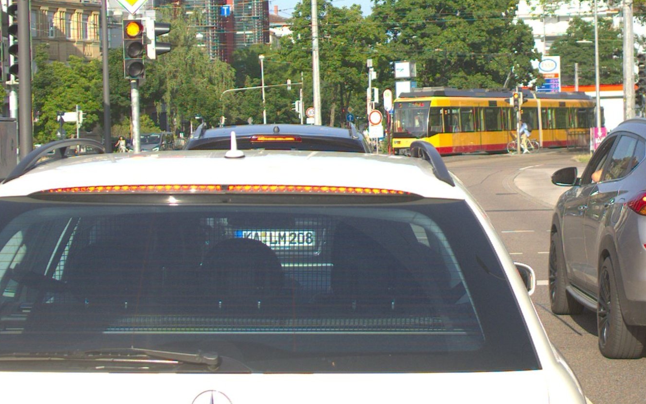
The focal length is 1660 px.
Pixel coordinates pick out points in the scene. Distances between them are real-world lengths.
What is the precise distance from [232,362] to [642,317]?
24.7 feet

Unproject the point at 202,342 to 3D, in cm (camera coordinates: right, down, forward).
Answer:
(-24, 28, 332)

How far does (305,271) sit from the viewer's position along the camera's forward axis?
341 centimetres

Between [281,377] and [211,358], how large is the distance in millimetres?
147

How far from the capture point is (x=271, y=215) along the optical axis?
3744 millimetres

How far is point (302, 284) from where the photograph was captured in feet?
11.2

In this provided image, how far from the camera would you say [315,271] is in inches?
139

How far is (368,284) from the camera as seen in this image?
3.53 metres

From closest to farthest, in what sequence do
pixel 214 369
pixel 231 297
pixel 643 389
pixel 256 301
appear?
pixel 214 369 < pixel 231 297 < pixel 256 301 < pixel 643 389

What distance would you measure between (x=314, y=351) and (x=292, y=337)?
295 mm

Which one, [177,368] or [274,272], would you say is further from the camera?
[274,272]

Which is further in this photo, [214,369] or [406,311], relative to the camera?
[406,311]

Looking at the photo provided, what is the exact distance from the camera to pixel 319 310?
3.37 meters

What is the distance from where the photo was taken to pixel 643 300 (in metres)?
10.5

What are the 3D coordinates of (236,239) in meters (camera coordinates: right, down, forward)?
(-0.19, 0.08, 3.63)

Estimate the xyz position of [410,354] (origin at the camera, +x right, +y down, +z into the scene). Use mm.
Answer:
(176, 305, 3355)

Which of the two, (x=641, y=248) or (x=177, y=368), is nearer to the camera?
(x=177, y=368)

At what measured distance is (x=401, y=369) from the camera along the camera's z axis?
3.32 m

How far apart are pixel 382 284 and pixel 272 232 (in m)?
0.30

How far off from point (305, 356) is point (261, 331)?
16 centimetres

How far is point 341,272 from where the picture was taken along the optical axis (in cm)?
358

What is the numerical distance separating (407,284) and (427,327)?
0.16 m

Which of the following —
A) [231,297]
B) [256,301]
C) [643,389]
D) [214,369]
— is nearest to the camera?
[214,369]
